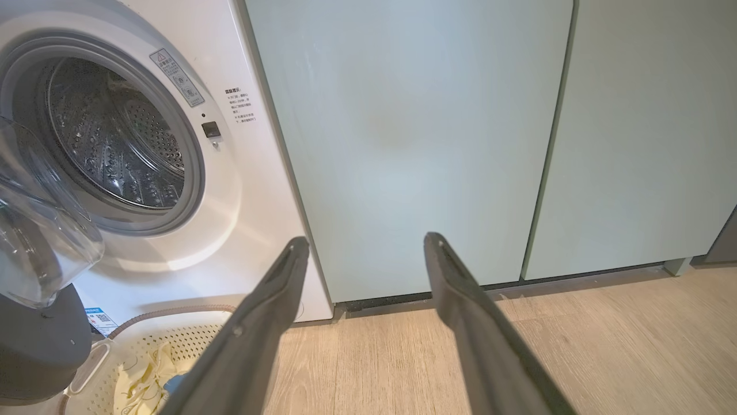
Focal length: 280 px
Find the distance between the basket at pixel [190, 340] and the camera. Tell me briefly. It's about 0.593m away.
